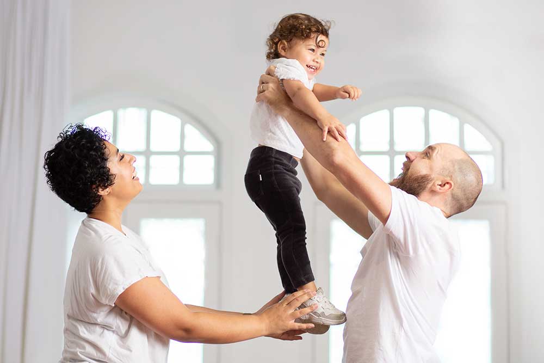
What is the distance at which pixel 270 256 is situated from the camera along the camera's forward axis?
12.3 ft

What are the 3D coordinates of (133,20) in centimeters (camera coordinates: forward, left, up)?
(397, 101, 117)

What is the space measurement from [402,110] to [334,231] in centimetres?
101

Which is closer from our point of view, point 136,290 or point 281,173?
point 136,290

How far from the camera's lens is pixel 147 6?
397cm

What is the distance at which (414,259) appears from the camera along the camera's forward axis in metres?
1.71

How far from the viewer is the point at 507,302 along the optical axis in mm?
3709

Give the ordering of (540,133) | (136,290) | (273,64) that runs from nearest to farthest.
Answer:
(136,290), (273,64), (540,133)

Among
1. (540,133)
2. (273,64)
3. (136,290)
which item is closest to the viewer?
(136,290)

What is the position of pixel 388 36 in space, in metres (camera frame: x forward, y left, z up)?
(3.80, -0.81, 1.01)

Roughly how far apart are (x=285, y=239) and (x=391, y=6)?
2.53 m

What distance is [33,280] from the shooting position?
145 inches

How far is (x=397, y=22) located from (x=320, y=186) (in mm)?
2086

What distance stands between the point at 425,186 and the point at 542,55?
245 centimetres

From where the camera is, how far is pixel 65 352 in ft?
5.22

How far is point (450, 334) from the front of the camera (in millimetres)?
3770

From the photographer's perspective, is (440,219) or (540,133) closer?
(440,219)

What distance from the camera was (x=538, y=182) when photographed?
368 centimetres

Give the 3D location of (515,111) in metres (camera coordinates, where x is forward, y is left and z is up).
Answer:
(3.74, -1.67, 0.48)

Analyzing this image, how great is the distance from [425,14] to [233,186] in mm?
1799

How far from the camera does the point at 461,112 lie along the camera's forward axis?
12.6 ft

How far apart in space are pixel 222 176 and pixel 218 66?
30.7 inches

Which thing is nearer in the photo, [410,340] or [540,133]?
[410,340]
